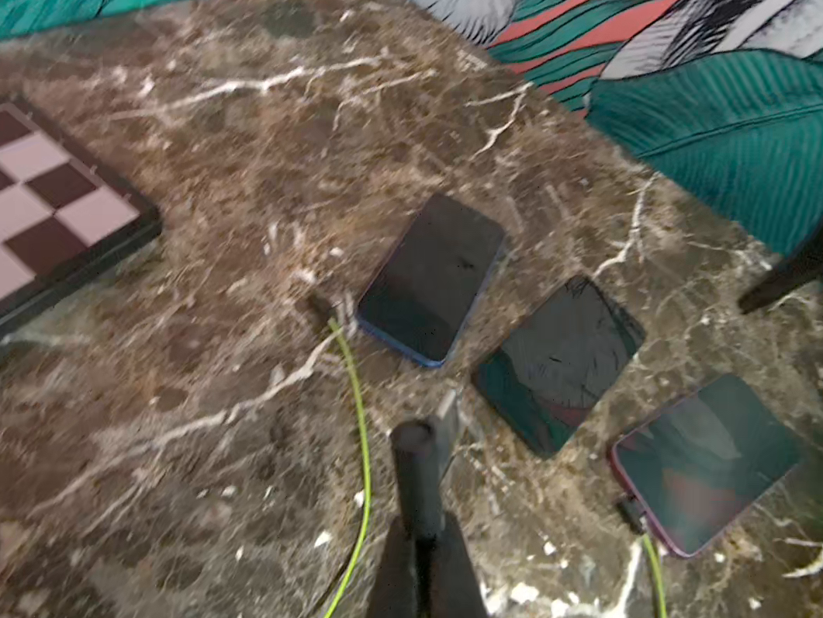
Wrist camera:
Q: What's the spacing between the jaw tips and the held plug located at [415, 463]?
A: 2.4 cm
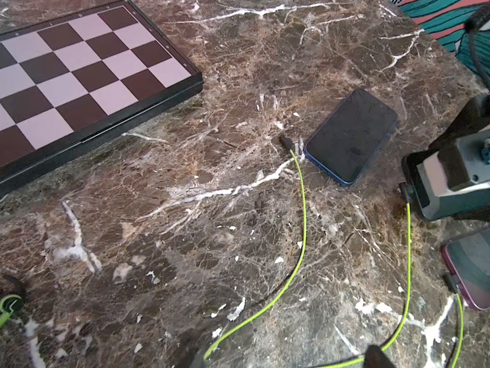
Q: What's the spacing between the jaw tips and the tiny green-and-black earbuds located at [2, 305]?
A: 22.3 cm
